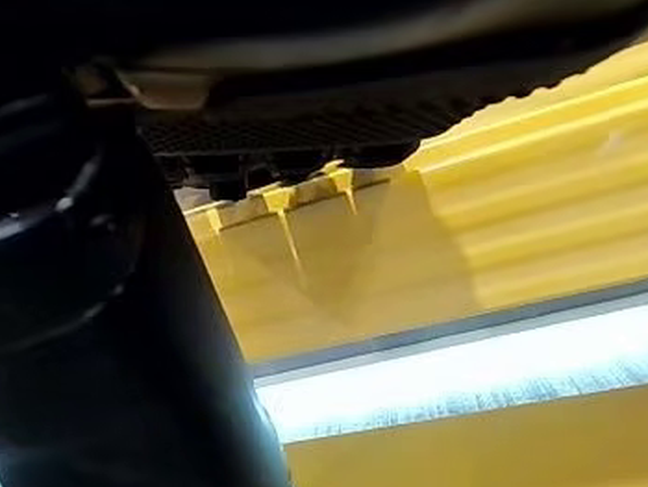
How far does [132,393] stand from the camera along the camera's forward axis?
63 millimetres

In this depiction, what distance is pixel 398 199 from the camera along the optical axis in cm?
16.7

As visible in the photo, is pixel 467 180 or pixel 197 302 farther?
pixel 467 180

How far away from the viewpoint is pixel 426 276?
17.3 cm

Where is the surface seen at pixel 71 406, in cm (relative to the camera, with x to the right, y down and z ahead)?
(-2.9, 1.9, 6.0)

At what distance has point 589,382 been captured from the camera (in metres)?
0.95

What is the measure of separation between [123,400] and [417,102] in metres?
0.05

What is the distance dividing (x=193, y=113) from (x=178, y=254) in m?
0.02

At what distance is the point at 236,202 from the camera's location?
0.559ft

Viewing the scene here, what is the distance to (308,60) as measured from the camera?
0.192ft

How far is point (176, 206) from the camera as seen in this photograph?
71mm

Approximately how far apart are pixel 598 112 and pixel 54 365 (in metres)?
0.15

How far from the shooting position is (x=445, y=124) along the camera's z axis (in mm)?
78

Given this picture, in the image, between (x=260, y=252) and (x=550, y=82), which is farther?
(x=260, y=252)

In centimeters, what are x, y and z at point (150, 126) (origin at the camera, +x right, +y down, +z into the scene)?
(-2.1, -1.4, 6.8)

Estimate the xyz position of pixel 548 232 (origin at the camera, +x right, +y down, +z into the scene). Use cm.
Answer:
(6.2, -0.3, 16.6)

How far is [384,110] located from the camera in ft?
0.23

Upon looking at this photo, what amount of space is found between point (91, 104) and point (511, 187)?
0.13 metres

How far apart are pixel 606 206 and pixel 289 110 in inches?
4.93

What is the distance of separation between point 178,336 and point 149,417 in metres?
0.01

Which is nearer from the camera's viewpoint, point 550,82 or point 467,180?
point 550,82
